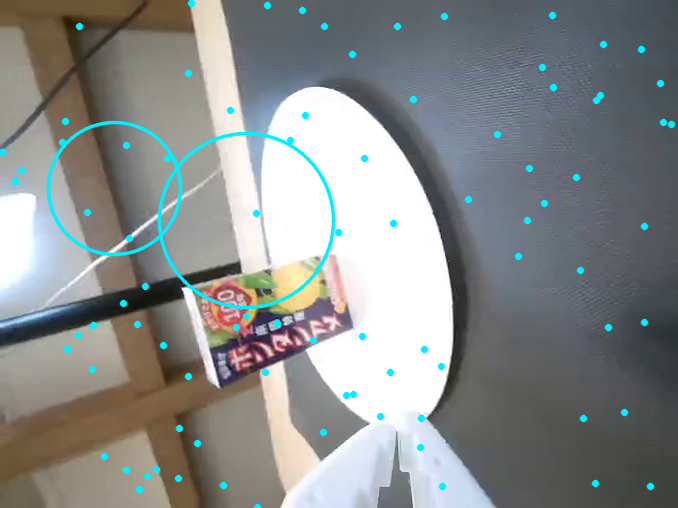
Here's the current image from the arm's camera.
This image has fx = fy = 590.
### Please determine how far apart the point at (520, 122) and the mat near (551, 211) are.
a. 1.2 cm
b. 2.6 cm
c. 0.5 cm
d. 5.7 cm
b

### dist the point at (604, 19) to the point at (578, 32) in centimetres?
0.9 cm

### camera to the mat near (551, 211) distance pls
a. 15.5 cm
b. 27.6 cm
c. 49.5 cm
a

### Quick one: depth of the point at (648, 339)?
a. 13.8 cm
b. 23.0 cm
a

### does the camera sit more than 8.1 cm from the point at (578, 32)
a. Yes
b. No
a

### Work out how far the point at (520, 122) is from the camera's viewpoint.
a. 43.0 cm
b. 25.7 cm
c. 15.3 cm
c

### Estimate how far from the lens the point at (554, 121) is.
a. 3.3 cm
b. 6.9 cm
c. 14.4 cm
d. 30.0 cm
c

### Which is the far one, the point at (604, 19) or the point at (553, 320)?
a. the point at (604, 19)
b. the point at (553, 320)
b

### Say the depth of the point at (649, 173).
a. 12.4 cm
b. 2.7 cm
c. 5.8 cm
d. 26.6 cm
a

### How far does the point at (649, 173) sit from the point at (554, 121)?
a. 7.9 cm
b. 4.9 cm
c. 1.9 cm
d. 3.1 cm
d

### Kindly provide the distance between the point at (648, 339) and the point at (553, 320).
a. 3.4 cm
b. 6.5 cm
a

